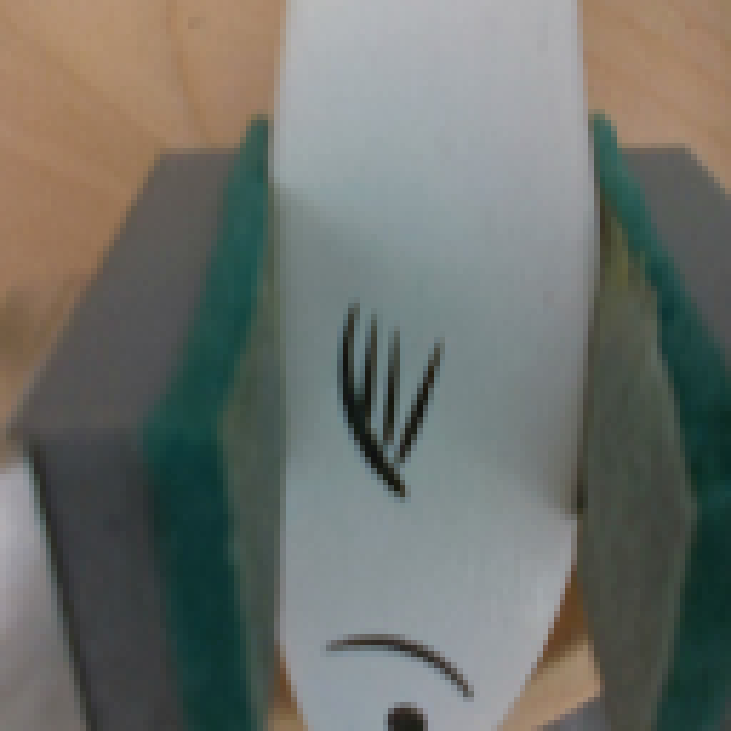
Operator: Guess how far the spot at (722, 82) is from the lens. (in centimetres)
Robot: 11.9 centimeters
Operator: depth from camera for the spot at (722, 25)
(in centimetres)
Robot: 11.6 centimeters
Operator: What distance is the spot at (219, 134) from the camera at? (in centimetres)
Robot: 11.0 centimeters
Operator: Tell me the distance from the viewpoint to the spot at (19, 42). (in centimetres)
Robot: 10.1 centimeters
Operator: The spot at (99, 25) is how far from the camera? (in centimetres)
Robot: 10.2 centimeters
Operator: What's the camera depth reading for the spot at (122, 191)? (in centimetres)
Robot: 10.9 centimeters
